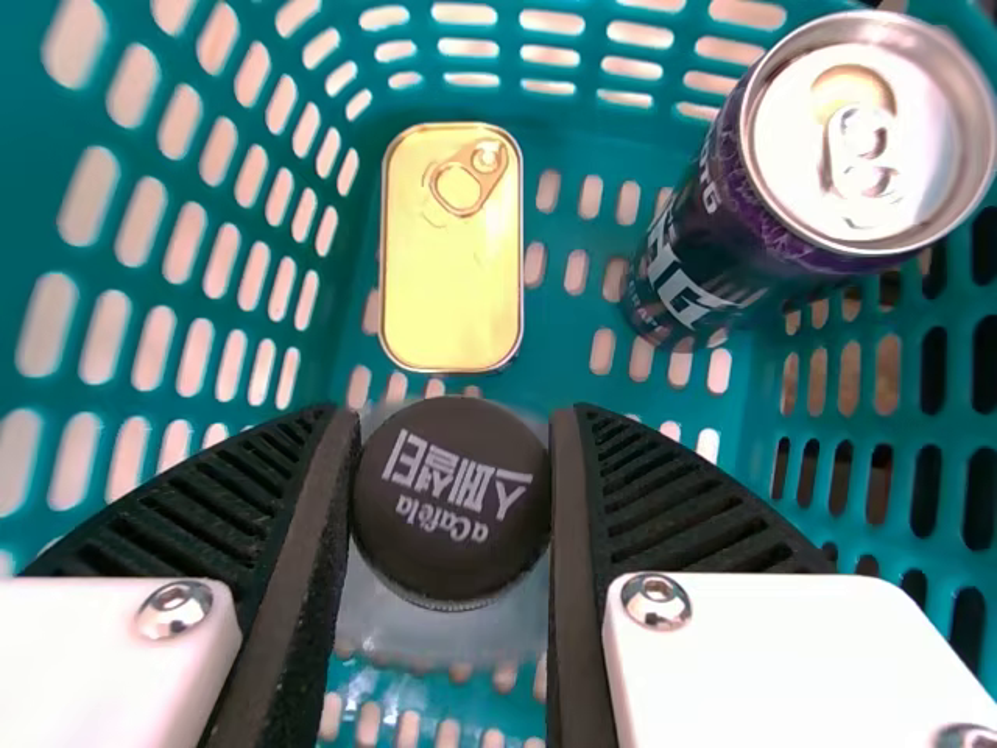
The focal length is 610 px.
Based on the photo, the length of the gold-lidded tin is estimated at 10cm.
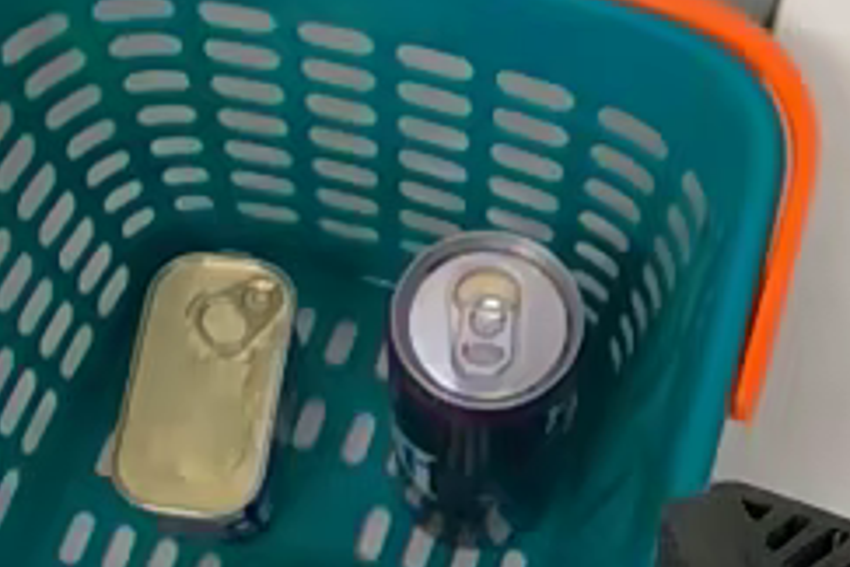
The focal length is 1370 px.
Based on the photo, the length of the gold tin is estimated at 10cm.
